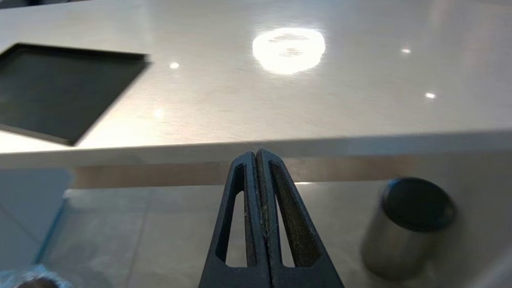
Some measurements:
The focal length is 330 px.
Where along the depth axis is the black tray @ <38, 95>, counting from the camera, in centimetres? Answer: 58.2 centimetres.
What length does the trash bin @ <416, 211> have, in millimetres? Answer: 347 millimetres.
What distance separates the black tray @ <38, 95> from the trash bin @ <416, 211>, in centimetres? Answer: 97.1 centimetres.
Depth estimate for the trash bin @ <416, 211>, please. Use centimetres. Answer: 92.1 centimetres.
